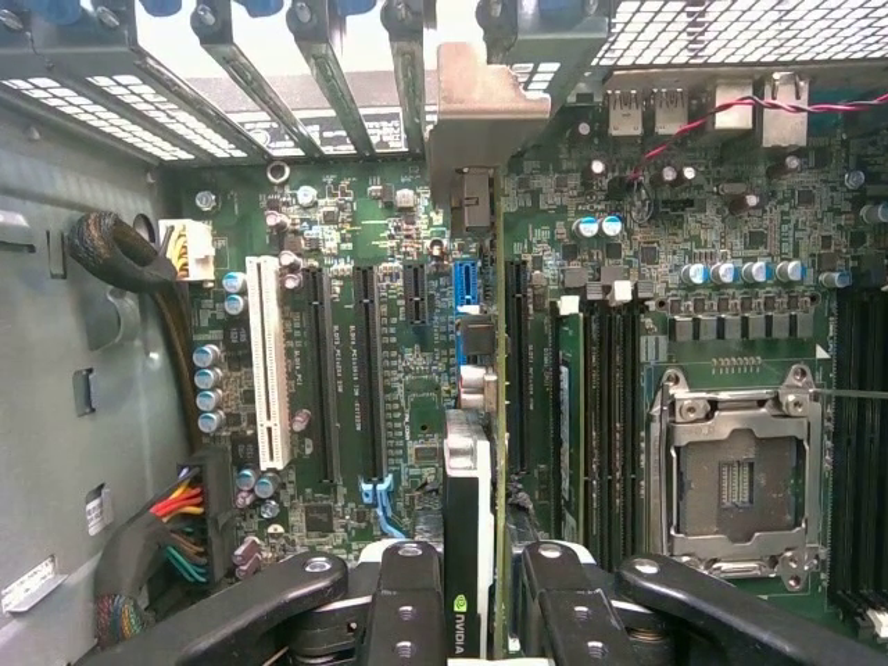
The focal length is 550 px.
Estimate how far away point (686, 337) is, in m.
0.226
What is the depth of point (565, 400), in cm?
21.6
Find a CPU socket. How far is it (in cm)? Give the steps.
Location: (736, 457)
Edges: (734, 391), (734, 576)
Span in pixels = 576 - 391 = 185 px
Real span ≈ 8.2 cm
Depth = focal length × real span / span in pixels = 550 × 8.2 / 185 = 24.4 cm
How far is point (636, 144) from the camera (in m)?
0.221
